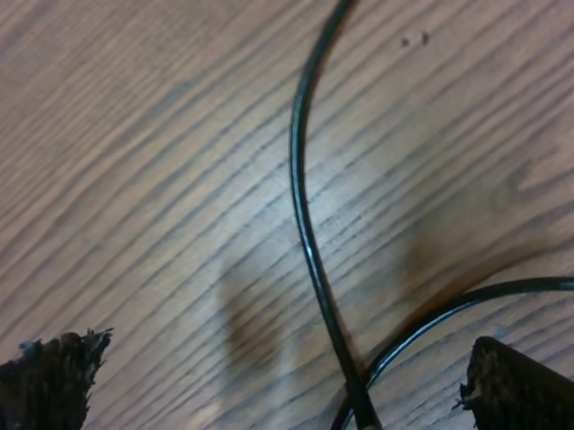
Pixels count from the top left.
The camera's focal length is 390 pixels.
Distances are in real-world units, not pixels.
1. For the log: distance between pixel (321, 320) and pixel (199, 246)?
0.061 m
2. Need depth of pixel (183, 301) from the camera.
0.169 m
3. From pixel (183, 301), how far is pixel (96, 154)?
0.081 m
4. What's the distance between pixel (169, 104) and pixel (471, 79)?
0.128 m
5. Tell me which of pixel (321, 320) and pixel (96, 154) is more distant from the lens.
pixel (96, 154)
